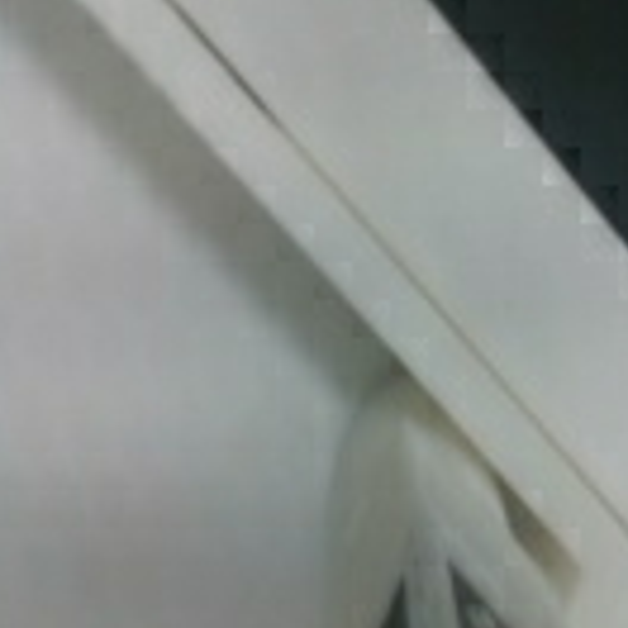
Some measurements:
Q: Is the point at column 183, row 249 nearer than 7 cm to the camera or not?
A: Nope.
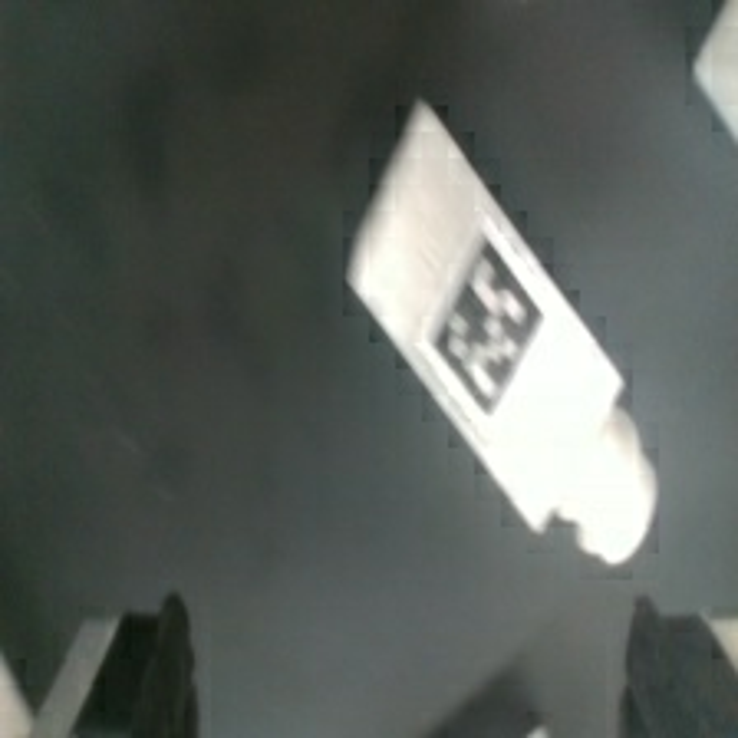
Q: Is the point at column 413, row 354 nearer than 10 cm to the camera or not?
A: Nope.
